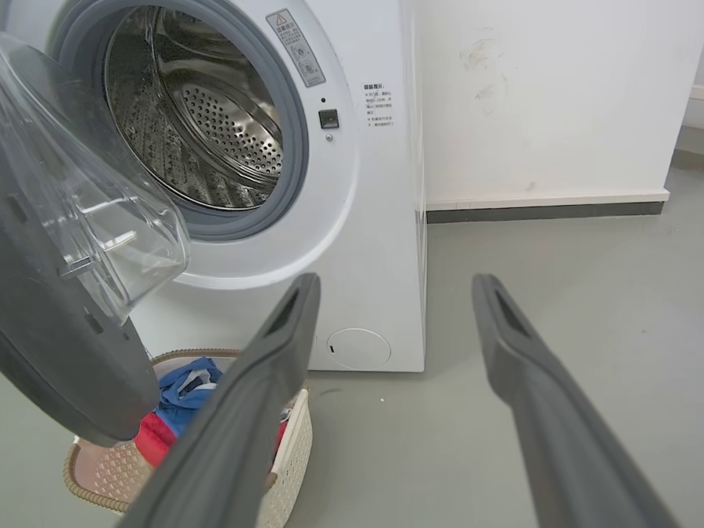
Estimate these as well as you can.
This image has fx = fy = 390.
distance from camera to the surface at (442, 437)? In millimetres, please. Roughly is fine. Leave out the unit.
617
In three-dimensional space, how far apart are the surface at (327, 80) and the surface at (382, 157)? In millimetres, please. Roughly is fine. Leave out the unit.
105
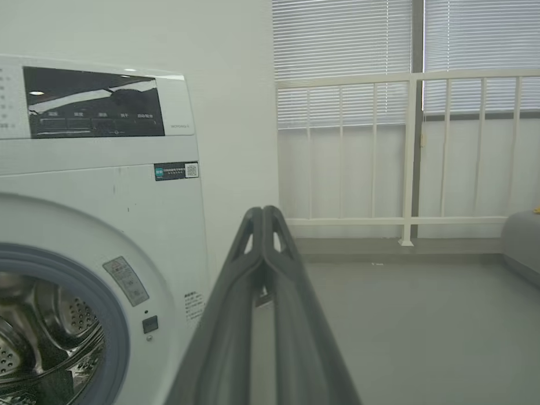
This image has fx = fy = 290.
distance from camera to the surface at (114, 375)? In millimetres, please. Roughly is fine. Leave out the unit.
429
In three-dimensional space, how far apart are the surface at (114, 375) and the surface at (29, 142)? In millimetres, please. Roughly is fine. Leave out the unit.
349
